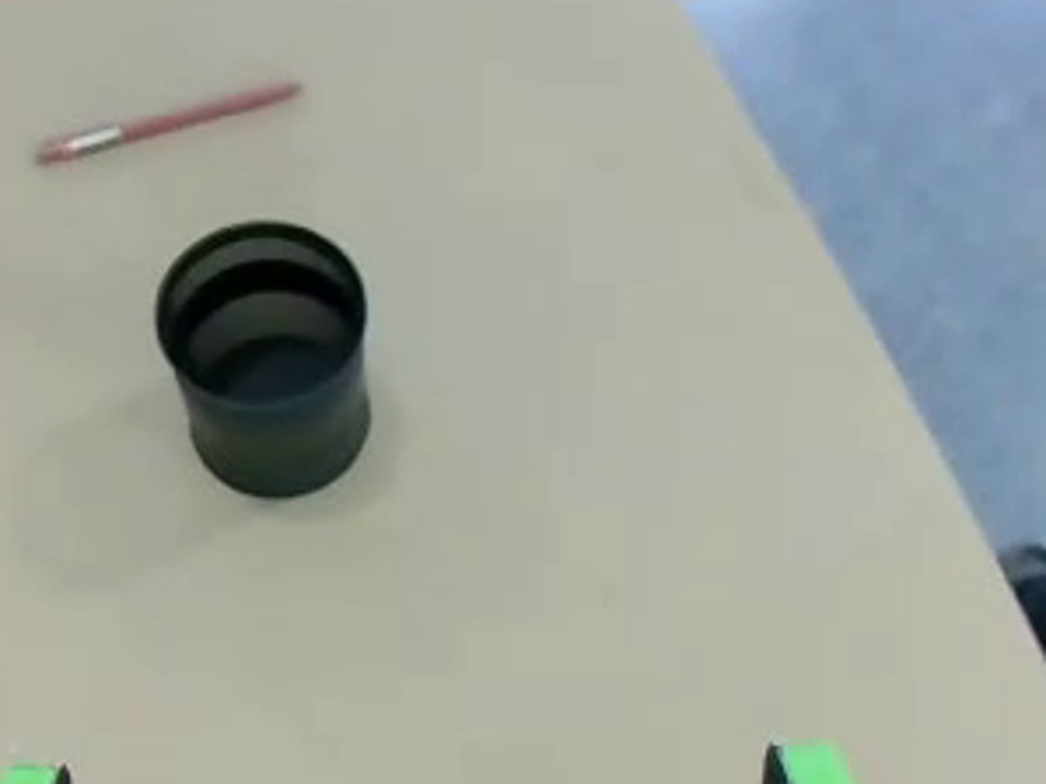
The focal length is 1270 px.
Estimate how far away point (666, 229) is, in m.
0.617
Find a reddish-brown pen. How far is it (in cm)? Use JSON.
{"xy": [113, 134], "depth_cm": 63.4}
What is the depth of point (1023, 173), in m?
1.790
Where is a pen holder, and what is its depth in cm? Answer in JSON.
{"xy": [264, 306], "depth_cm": 54.3}
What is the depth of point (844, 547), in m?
0.551
